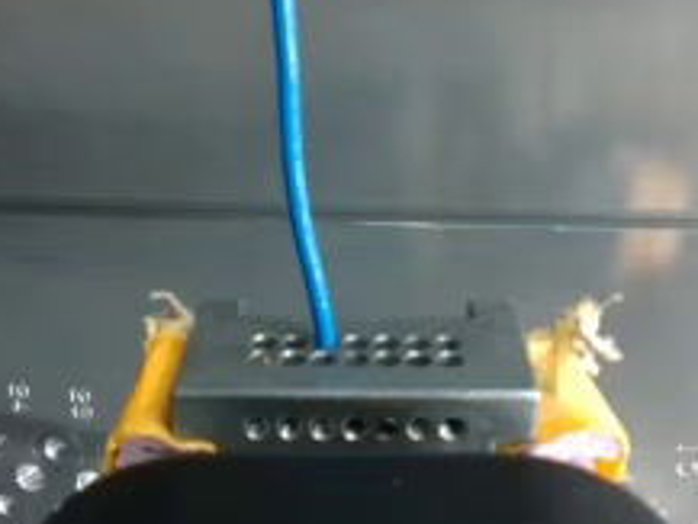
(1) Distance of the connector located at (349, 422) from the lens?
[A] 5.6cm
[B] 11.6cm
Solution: [B] 11.6cm
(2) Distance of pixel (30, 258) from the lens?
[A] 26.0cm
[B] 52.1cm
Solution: [A] 26.0cm
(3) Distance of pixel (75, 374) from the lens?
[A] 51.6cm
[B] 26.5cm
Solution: [B] 26.5cm
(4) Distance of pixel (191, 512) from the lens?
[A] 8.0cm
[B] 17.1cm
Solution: [A] 8.0cm
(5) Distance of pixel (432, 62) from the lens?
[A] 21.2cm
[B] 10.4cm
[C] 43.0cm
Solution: [A] 21.2cm
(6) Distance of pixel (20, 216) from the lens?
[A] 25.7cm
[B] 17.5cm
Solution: [A] 25.7cm
